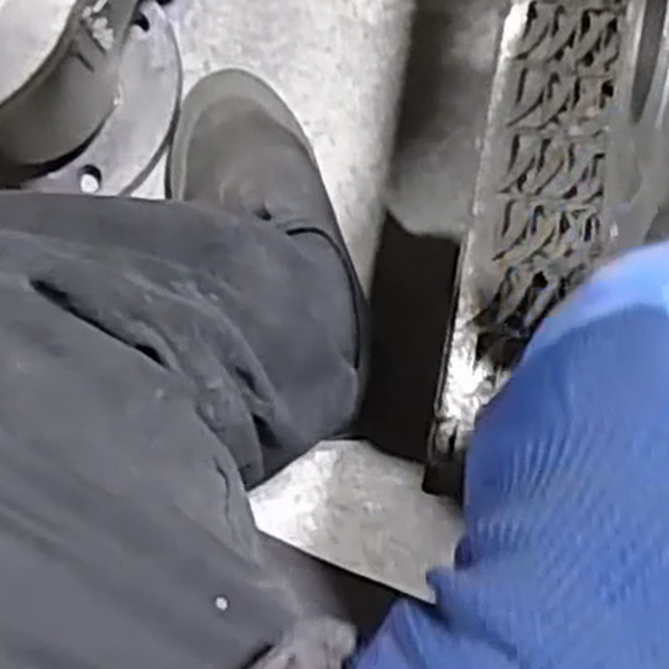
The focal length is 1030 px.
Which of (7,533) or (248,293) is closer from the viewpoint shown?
(7,533)

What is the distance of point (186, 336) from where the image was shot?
34.8 centimetres

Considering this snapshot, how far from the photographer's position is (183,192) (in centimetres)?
65.3

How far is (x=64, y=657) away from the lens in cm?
23.7

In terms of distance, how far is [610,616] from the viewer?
178 mm

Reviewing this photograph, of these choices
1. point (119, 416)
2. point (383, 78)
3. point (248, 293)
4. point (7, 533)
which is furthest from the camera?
point (383, 78)

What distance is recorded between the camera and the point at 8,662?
23.2 cm

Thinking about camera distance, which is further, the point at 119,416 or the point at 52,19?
the point at 52,19

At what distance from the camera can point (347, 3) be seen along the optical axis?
0.684 m

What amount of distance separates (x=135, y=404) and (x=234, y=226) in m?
0.208

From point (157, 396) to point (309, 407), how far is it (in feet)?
0.702

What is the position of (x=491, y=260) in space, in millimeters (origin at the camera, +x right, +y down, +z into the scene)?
(69, -32, 456)

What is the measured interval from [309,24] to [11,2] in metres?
0.239

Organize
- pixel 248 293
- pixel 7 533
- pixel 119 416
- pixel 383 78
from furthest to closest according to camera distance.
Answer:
pixel 383 78 → pixel 248 293 → pixel 119 416 → pixel 7 533

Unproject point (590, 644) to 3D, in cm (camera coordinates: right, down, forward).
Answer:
(4.5, 5.5, 17.8)

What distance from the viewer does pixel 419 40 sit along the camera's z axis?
676 millimetres

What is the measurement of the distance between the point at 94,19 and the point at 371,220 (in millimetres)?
204

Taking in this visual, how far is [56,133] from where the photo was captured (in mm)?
624

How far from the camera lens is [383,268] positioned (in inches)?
26.06

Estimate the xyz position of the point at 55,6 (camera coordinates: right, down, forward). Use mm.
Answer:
(-129, -150, 492)

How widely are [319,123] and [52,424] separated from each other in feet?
1.494

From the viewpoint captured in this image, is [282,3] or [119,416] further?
[282,3]

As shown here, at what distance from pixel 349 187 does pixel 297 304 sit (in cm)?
20.0
